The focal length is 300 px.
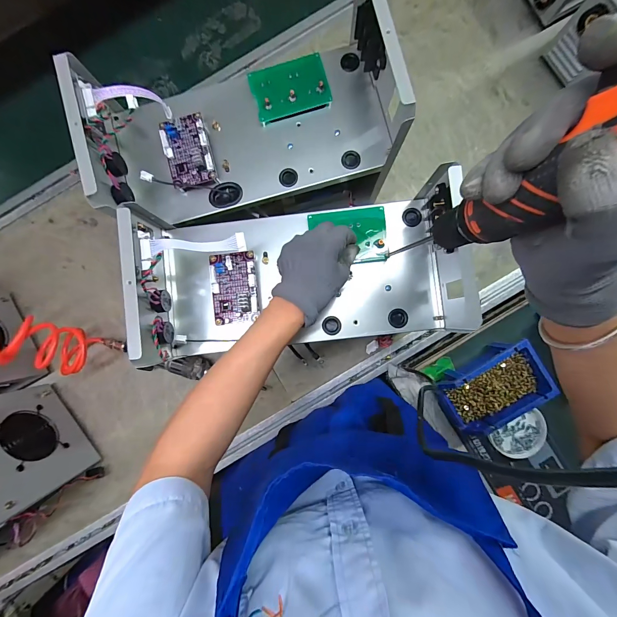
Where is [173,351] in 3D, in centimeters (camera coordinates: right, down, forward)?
(-18.4, 5.8, 41.6)

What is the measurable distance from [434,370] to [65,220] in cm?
79.0

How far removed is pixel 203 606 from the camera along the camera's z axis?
0.217 metres

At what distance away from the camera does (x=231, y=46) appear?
0.621 metres

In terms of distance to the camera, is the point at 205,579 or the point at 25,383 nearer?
the point at 205,579

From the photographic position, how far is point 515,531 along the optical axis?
215 mm

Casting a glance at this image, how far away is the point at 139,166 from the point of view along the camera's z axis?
439mm

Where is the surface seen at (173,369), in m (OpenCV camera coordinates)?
(-0.248, 0.113, 0.560)

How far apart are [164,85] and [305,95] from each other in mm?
387

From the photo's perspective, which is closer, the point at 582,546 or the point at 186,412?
the point at 582,546

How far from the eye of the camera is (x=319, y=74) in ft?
1.380

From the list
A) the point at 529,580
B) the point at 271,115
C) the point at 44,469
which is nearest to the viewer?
the point at 529,580

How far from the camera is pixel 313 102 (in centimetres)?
42.3

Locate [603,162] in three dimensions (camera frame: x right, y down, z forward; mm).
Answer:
(112, -55, 115)

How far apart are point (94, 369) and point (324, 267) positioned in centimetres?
55.1

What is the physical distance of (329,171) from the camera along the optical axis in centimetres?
42.6

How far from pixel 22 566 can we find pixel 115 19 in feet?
4.393

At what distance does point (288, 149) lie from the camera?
428 millimetres

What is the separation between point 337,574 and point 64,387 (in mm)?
646

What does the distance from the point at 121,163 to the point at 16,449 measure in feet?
1.554

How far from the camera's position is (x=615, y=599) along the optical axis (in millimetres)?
179

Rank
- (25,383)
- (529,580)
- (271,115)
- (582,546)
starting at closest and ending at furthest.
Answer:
(529,580), (582,546), (271,115), (25,383)

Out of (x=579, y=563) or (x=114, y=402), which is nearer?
(x=579, y=563)
